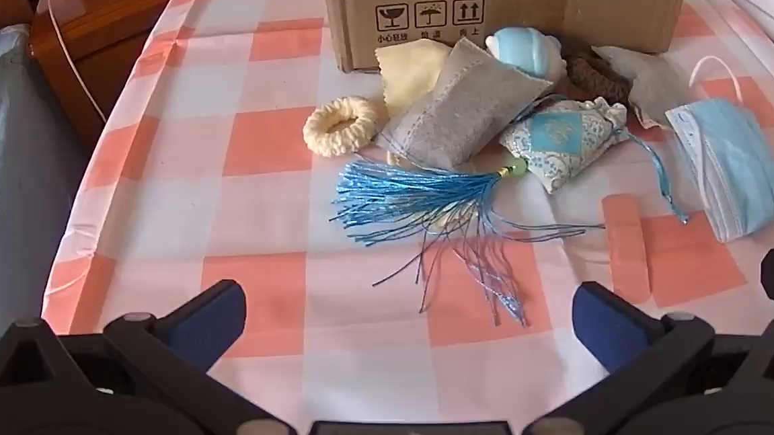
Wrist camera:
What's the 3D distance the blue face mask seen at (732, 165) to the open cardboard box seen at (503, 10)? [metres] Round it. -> Estimated: 0.17 metres.
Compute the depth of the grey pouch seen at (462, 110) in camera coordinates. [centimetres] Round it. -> That's 27 centimetres.
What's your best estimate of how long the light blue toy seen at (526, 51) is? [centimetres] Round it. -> Around 5 centimetres long.
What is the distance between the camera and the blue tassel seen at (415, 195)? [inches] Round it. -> It's about 10 inches away.
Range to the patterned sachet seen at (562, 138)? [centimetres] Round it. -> I'd estimate 26 centimetres.
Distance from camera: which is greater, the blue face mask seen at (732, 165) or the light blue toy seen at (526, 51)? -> The light blue toy is farther.
